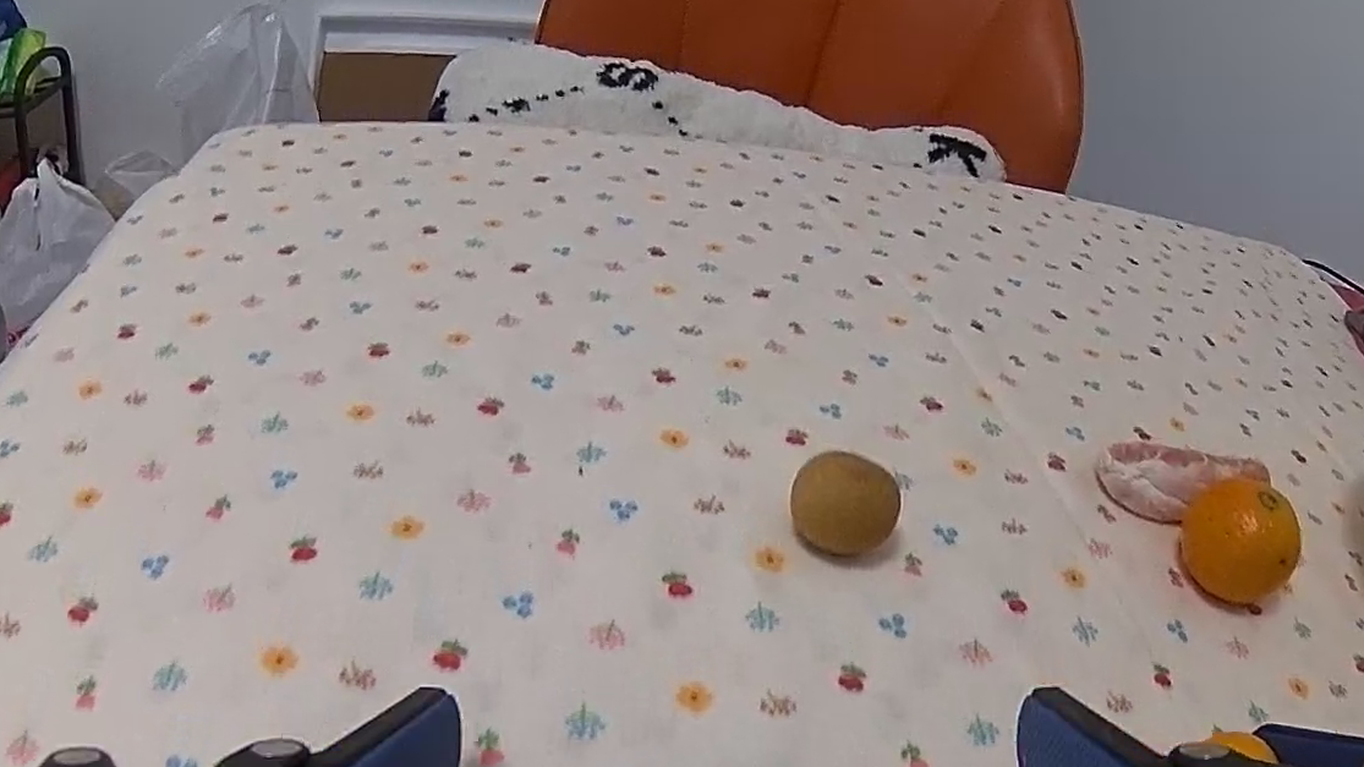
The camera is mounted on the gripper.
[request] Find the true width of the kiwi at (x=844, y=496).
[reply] 2.8 cm
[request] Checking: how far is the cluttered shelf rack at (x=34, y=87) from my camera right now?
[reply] 112.2 cm
